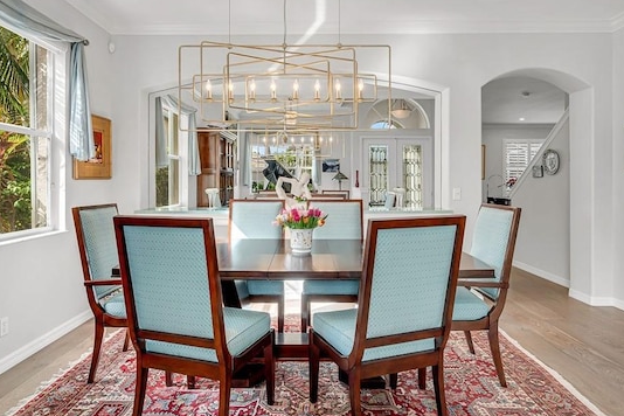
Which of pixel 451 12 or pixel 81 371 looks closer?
pixel 81 371

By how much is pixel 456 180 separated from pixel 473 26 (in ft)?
4.84

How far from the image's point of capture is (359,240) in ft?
10.4

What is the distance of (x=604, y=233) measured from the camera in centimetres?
434

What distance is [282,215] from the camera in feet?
8.55

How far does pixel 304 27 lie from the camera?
4229 millimetres

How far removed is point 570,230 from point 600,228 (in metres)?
0.33

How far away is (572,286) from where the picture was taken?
4652 millimetres

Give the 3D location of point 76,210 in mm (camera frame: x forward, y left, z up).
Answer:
(2407, 1299, -17)

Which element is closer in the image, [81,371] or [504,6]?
[81,371]

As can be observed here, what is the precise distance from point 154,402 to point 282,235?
144 centimetres

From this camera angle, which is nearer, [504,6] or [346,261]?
[346,261]

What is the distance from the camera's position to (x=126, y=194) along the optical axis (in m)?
4.36

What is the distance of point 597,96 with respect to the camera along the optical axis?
4.35m

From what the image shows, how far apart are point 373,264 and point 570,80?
152 inches

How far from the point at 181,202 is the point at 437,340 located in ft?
14.9

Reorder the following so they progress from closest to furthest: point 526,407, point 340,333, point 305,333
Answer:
point 340,333 < point 526,407 < point 305,333

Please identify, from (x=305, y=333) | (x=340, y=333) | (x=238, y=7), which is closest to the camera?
(x=340, y=333)

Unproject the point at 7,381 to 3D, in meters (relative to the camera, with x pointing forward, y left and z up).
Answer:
(2.53, 1.79, -1.02)

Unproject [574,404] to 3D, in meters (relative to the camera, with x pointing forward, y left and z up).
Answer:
(2.29, -1.36, -1.02)

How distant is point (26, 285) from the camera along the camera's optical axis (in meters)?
2.92

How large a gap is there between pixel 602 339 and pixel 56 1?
4.87 metres

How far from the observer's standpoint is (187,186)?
19.3ft
